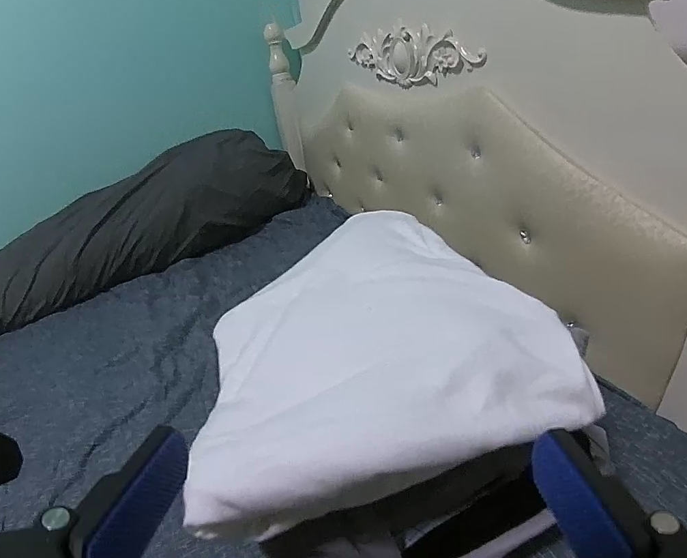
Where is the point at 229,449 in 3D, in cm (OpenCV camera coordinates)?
(-6.0, 8.8, 20.4)

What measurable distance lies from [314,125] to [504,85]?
729 mm

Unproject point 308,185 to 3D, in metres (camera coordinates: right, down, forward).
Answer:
(-0.108, -0.282, 1.267)

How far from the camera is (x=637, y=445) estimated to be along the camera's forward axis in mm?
358

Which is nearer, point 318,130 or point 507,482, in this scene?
point 507,482

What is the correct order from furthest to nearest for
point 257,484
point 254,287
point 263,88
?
point 263,88 > point 254,287 > point 257,484

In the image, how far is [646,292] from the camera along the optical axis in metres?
0.38

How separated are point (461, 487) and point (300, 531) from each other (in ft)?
0.35

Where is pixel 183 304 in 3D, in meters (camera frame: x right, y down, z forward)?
(-0.352, 0.052, 0.890)

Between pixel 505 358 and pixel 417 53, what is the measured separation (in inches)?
23.03

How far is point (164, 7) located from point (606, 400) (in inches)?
60.41

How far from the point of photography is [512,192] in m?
0.54

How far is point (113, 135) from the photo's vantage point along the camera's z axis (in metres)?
1.18

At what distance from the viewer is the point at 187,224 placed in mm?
1091

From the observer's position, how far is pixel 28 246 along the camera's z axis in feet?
3.31

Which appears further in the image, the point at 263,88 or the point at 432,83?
the point at 263,88

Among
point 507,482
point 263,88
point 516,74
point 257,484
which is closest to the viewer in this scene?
point 257,484

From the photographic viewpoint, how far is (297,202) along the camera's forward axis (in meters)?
1.21

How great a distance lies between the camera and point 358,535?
222mm

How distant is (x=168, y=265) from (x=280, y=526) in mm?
1026

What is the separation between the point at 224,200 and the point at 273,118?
47.2cm

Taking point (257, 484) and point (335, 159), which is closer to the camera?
point (257, 484)

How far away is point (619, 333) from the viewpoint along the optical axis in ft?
1.42
